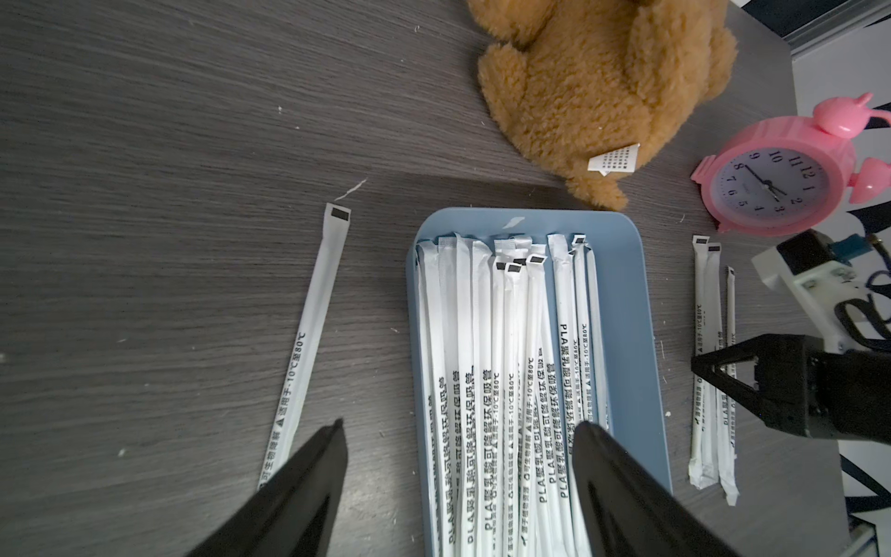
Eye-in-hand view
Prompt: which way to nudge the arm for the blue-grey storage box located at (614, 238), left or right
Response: To line up with the blue-grey storage box located at (614, 238), the gripper must shift right.

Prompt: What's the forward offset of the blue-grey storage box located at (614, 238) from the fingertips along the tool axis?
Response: The fingertips would draw even with the blue-grey storage box located at (614, 238) after a forward move of 173 millimetres.

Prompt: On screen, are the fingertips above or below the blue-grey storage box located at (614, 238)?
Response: The fingertips appear below the blue-grey storage box located at (614, 238) in the 2D image.

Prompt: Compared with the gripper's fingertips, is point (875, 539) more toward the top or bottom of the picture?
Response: Point (875, 539) is nearer the bottom of the picture than the gripper's fingertips.

